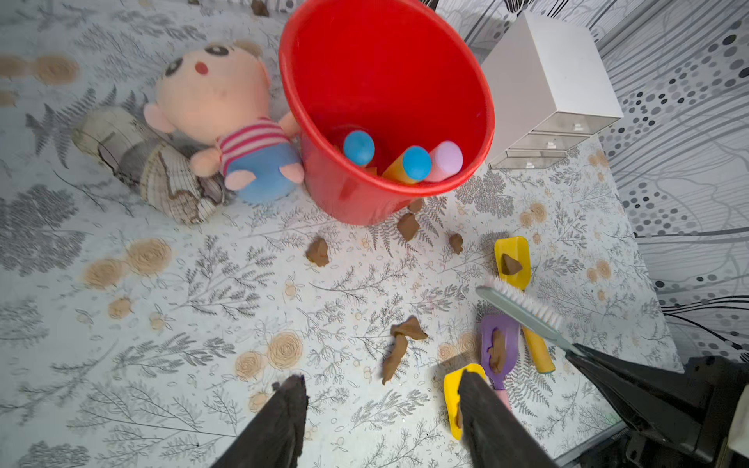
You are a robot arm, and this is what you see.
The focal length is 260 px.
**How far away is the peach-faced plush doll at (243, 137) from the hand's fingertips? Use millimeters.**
285 mm

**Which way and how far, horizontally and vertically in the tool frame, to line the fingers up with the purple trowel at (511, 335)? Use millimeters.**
right by 206 mm, then down by 229 mm

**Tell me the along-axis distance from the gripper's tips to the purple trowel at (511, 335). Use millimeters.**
237 mm

